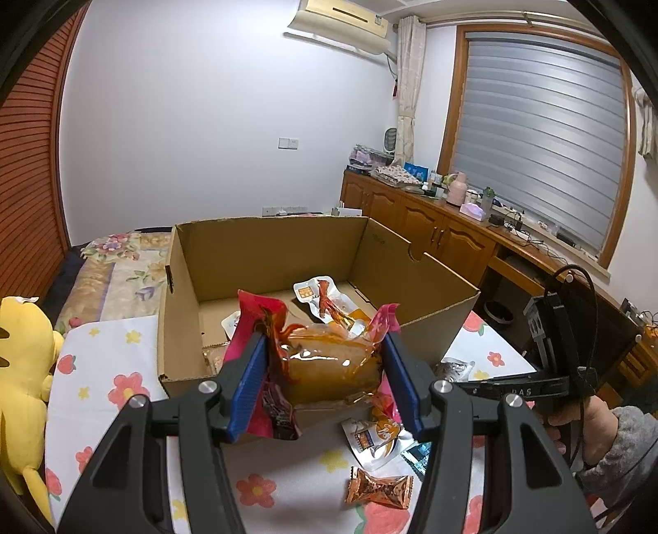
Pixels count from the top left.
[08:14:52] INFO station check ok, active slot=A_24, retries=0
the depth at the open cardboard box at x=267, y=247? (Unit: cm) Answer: Close to 34.4 cm.
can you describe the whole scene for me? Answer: it's an indoor room with white walls, an air conditioner up high and a big window with its blind down above a long wooden cabinet. in front, a table with a flower-print cloth holds an open cardboard box and several wrapped snacks, and a gripper is holding one of the packs. a yellow plush toy sits at the left and a person's hand is visible at the right.
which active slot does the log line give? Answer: A_24
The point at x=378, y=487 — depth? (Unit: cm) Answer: About 14.8 cm.
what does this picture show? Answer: a black gripper holds a packaged snack in front of an open cardboard box on a table in a home room, with more wrapped snacks lying around.
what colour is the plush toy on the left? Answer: yellow
